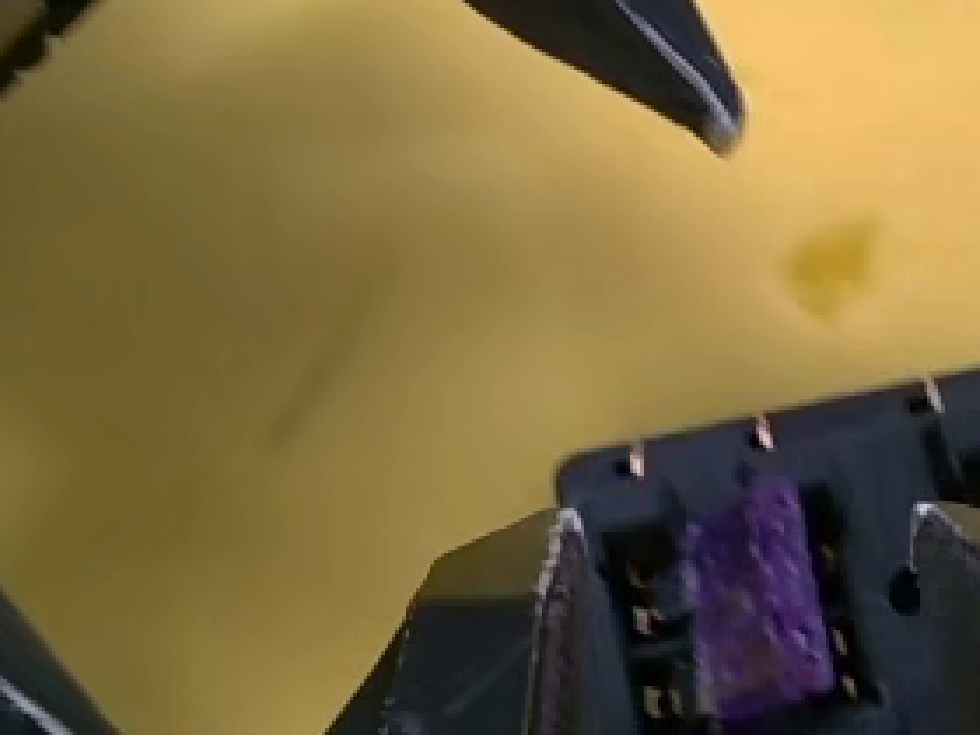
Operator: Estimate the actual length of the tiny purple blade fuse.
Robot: 2.1 centimetres.
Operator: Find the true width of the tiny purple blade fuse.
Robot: 1.3 centimetres.
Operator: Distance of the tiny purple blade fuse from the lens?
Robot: 13.9 centimetres.
